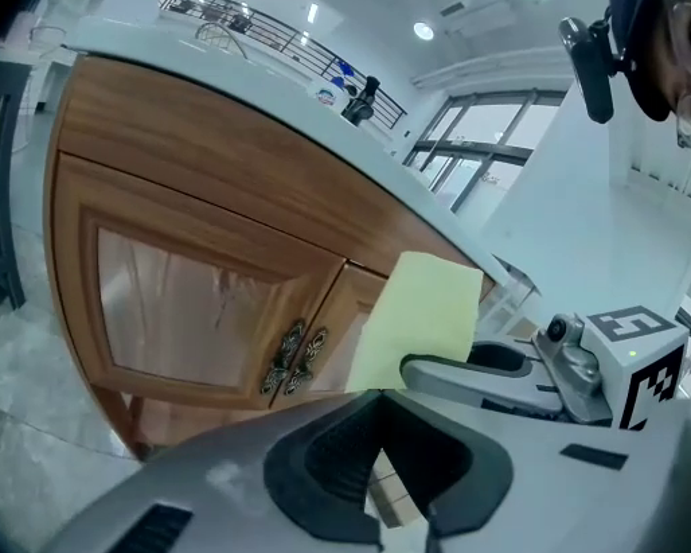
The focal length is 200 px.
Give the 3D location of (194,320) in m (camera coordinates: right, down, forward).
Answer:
(-0.157, 0.043, 0.187)

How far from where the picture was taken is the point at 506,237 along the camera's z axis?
2092 mm

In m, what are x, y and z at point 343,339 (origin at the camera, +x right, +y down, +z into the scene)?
(-0.004, 0.084, 0.265)

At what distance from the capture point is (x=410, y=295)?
12.3cm

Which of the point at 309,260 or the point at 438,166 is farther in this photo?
the point at 438,166

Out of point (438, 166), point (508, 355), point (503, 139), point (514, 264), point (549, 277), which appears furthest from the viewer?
point (438, 166)

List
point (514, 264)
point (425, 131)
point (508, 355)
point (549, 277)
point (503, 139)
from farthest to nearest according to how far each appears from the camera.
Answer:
point (425, 131) > point (503, 139) > point (514, 264) > point (549, 277) > point (508, 355)

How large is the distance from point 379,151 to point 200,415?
65.2 cm

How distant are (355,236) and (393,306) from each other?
87mm

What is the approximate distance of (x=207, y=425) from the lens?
1.289 feet

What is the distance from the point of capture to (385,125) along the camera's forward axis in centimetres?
487.4

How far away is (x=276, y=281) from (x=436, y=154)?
515.9 centimetres

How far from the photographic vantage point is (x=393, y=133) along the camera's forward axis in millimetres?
4867

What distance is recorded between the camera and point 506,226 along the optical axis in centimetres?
211.9

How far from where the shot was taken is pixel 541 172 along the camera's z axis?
180.8cm

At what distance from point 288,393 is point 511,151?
4.248m

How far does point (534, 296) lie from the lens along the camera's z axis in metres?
1.593

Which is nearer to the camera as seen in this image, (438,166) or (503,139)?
(503,139)

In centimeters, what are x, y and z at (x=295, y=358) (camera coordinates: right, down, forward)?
(-6.5, 10.2, 24.4)

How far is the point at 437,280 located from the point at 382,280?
0.108 m

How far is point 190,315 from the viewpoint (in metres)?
0.183

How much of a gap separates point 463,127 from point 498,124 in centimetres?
87.2

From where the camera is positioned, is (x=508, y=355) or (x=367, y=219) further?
(x=367, y=219)
